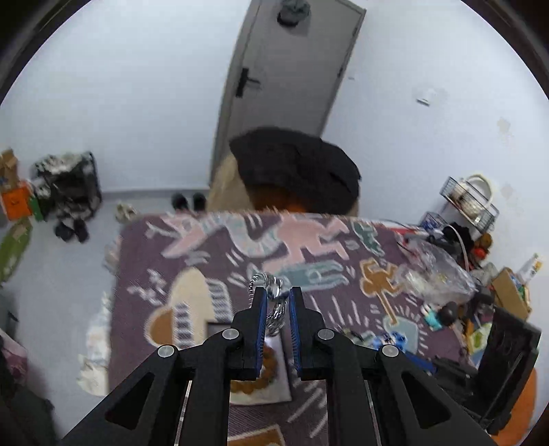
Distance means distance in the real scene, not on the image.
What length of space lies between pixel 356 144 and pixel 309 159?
0.89 metres

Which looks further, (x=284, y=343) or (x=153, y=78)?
(x=153, y=78)

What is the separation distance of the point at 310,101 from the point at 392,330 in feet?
5.56

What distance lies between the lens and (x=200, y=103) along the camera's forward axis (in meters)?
1.22

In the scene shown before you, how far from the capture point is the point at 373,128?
1156 mm

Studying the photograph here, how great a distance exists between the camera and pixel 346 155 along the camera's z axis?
737 mm

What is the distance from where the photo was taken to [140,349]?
0.763 ft

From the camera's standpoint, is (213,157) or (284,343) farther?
(213,157)

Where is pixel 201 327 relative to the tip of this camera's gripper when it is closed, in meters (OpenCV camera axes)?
(-0.118, 0.105, 0.166)

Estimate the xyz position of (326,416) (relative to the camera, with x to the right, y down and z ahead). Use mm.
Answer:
(76, 270, 230)

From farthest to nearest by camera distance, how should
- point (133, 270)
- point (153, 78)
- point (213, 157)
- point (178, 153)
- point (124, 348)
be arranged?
point (213, 157), point (178, 153), point (153, 78), point (133, 270), point (124, 348)

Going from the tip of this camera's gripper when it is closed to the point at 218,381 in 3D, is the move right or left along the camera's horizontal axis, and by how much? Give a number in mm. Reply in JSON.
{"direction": "left", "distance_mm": 18}

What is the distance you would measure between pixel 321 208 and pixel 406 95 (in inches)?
38.83

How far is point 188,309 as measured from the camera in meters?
0.31

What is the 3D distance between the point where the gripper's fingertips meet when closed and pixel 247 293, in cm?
25.2

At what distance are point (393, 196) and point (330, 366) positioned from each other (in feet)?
4.14

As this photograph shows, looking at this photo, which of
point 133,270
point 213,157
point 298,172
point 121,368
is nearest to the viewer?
point 121,368

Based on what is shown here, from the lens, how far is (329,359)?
0.221ft

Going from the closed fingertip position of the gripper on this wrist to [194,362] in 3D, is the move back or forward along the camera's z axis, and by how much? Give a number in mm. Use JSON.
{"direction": "back", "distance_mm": 66}

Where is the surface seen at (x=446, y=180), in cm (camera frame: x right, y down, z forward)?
(83.5, -28.5, 76.0)

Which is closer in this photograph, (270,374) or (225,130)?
(270,374)

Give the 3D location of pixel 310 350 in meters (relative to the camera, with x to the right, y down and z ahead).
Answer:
(0.013, 0.043, 0.073)

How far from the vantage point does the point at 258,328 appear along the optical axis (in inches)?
3.33

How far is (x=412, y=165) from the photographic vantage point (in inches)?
36.91

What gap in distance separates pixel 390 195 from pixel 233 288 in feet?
3.65

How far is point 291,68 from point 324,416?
1817 mm

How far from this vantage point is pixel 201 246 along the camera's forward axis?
0.42 metres
